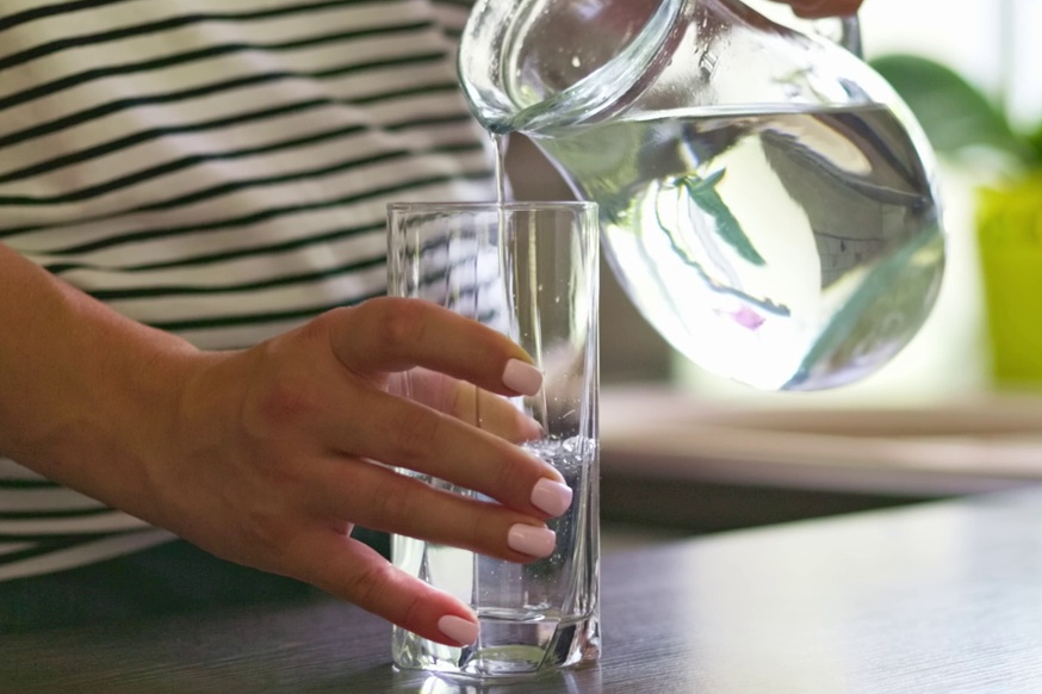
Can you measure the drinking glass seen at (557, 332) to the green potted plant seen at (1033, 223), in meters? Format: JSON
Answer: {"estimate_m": 0.934}
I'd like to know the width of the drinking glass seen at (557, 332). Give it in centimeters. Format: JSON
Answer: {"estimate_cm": 6.0}
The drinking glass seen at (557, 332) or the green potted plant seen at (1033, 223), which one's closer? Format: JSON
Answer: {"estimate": "drinking glass"}
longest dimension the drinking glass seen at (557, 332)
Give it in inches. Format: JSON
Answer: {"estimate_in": 5.8}
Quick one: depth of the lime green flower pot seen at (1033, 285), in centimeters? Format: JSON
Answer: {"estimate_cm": 164.2}
